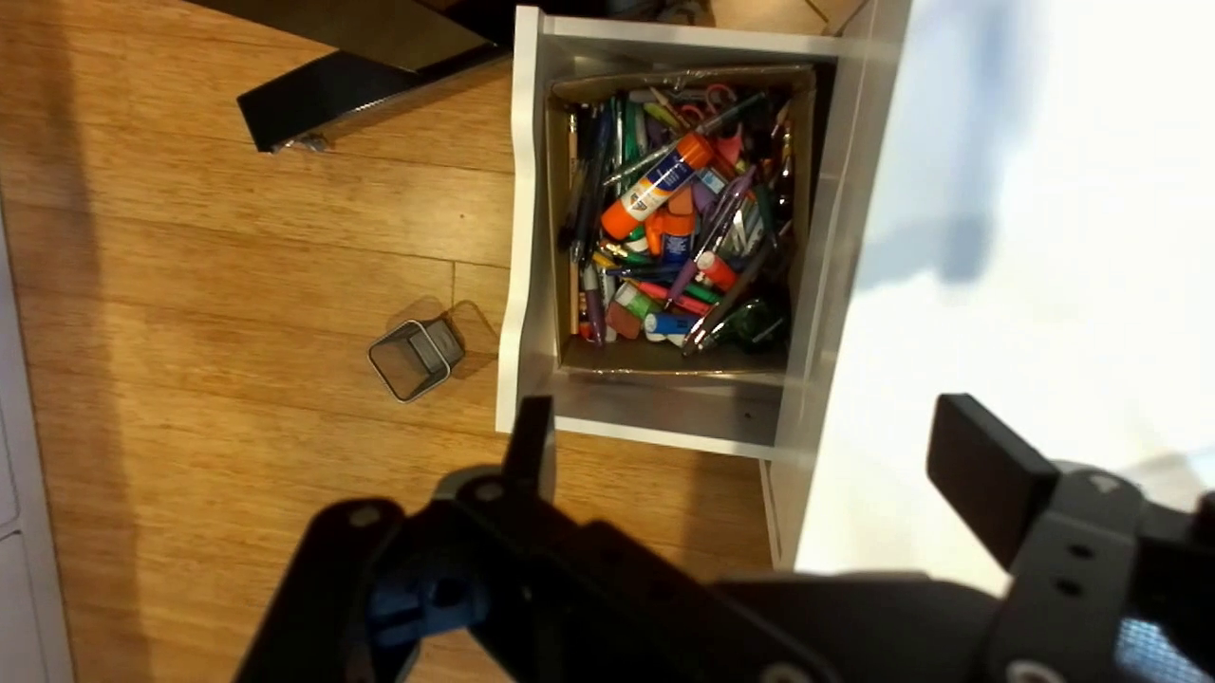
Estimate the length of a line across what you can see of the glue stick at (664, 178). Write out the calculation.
Physical size ≈ 11.4 cm
Edge pixels: (607, 233), (706, 139)
Apparent size = √((706 - 607)² + (233 - 139)²) = 137 px
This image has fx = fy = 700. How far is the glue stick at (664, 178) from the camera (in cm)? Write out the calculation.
Depth = focal length × physical size / apparent size = 700 × 11.4 / 137 = 58.2 cm
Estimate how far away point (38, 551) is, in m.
1.300
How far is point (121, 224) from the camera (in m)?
1.146
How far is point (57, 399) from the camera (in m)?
1.248
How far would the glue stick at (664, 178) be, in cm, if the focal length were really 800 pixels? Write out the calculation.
Depth = focal length × physical size / apparent size = 800 × 11.4 / 137 = 66.6 cm
